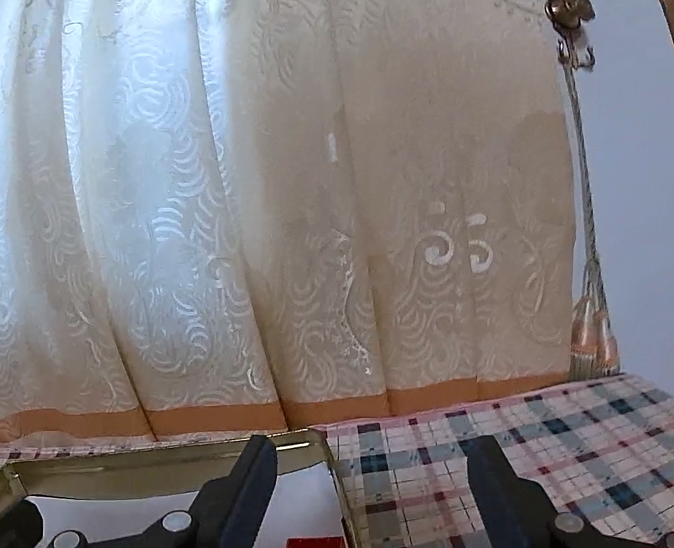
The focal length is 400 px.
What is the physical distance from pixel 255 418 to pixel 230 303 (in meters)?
0.117

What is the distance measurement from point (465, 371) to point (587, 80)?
395mm

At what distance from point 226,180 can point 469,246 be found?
0.219 m

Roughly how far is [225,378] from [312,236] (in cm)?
15.4

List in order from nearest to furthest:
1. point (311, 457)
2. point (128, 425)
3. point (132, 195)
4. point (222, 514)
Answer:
point (222, 514), point (311, 457), point (132, 195), point (128, 425)

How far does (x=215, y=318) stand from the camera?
0.343 meters

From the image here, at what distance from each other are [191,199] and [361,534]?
28.7 cm

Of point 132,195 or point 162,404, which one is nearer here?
point 132,195

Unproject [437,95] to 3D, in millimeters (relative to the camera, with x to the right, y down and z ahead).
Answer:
(82, -156, 313)

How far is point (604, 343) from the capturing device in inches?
15.88

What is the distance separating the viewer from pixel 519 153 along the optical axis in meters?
0.326

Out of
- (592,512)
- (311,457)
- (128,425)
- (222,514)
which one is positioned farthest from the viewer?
(128,425)

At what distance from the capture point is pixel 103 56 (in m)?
0.295

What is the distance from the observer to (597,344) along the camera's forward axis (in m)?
0.401

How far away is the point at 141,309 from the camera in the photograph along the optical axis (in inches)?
13.47

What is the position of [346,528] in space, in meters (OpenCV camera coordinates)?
(0.003, 0.151, 0.205)

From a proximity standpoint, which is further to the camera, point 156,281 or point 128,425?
point 128,425

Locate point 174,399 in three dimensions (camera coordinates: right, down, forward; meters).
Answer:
(-0.165, 0.120, 0.364)

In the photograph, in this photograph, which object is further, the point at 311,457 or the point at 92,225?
the point at 92,225

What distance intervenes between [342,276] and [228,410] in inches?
6.73

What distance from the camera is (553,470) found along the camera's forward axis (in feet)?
0.788

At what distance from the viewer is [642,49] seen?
37.8 centimetres

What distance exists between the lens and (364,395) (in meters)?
0.366
